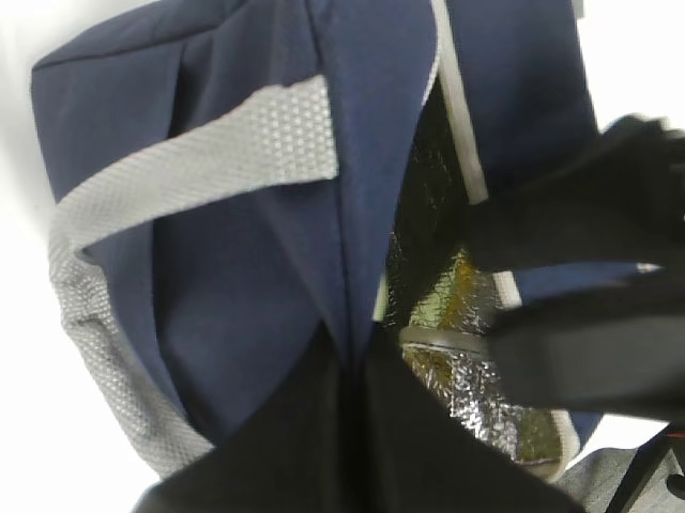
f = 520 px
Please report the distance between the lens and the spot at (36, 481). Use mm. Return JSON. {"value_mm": 285}
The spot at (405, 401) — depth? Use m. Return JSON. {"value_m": 0.083}
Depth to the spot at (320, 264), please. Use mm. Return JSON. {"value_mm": 110}
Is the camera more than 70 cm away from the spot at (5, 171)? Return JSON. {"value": false}
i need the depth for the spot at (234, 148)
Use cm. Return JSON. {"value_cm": 10.7}
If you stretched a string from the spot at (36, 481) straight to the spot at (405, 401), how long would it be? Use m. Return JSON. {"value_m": 0.287}
